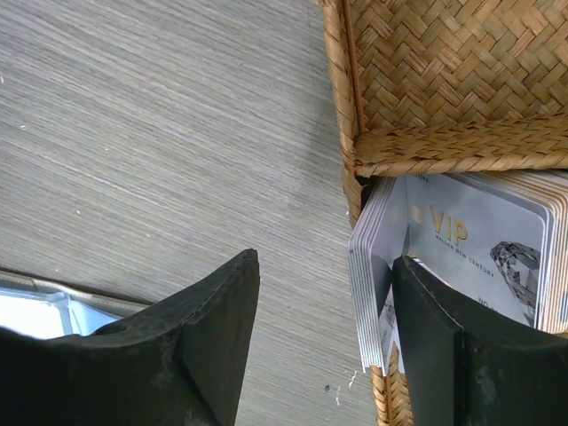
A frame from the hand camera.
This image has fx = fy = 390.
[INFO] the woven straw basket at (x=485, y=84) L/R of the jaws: Right.
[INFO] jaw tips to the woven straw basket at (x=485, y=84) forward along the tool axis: 7.5 centimetres.
